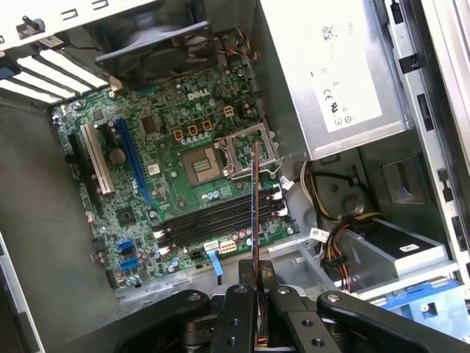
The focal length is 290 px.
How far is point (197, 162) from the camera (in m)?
0.36
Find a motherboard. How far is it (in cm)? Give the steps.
Pixel: (158, 156)
Edges: (82, 199), (275, 143)
Span in the image = √((275 - 82)² + (199 - 143)²) = 201 px
Real span ≈ 24.9 cm
Distance from the camera = focal length × real span / span in the image = 290 × 24.9 / 201 = 35.9 cm
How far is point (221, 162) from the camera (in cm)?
35.8
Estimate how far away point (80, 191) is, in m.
0.36
